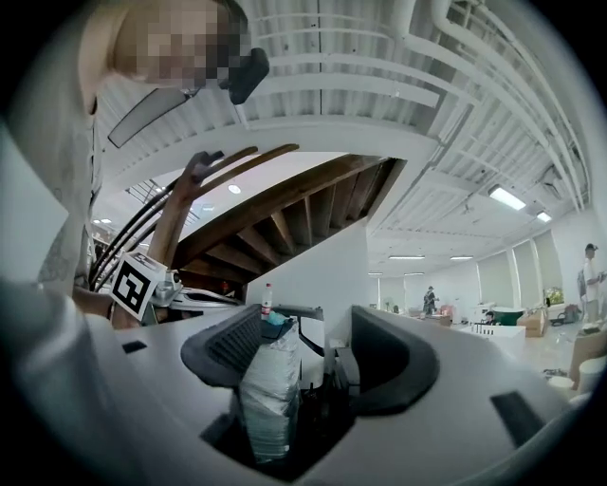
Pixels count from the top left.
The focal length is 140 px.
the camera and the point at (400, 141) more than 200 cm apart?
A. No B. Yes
A
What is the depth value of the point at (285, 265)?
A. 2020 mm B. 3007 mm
A
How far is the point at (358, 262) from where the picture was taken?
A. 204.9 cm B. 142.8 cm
A
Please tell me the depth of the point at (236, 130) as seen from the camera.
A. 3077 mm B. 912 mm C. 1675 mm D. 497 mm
B
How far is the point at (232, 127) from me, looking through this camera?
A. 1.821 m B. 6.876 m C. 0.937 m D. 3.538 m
C
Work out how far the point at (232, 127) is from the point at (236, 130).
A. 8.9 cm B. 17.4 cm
A
